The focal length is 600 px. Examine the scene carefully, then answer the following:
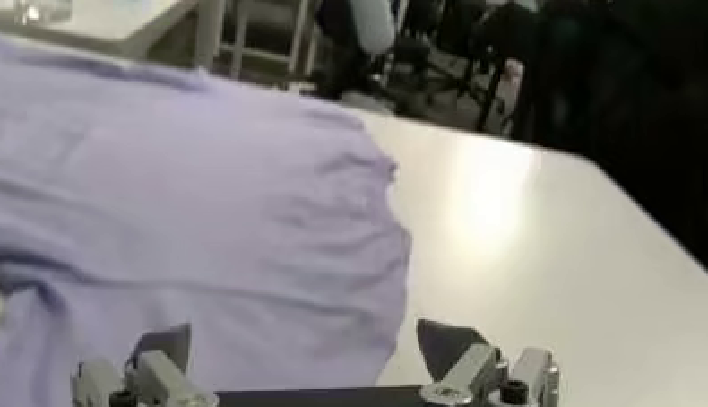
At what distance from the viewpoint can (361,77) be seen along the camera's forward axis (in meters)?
2.74

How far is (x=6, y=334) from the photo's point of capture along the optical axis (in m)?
0.26

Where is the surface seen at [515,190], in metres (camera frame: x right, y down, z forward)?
(0.154, -0.011, 0.582)

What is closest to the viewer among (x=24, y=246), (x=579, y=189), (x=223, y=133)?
(x=24, y=246)

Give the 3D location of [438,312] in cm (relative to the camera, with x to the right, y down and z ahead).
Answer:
(5.1, 6.8, 36.6)

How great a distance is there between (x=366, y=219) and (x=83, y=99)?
0.29 m

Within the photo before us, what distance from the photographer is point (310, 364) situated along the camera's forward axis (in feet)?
0.96

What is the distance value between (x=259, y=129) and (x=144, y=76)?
0.15 m

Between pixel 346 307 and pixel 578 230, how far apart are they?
0.28 m

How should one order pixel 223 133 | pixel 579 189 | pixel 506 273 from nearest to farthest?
pixel 506 273, pixel 223 133, pixel 579 189

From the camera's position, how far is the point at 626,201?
628 mm

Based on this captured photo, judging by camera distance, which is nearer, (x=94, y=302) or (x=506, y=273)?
(x=94, y=302)

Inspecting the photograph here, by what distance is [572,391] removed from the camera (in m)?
0.33

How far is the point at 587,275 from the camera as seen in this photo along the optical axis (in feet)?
1.51

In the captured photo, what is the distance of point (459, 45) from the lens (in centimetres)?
385.5

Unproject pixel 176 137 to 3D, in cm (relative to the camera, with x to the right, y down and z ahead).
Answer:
(-15.4, -5.7, 51.0)

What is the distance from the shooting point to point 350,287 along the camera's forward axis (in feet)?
1.19

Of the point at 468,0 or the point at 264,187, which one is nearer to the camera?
the point at 264,187

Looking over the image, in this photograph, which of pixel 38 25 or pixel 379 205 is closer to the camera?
pixel 379 205

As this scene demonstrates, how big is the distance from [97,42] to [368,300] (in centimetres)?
55.3

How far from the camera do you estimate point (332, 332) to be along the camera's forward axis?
31.9cm

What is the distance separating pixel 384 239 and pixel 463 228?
83 millimetres

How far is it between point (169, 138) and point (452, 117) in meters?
3.33
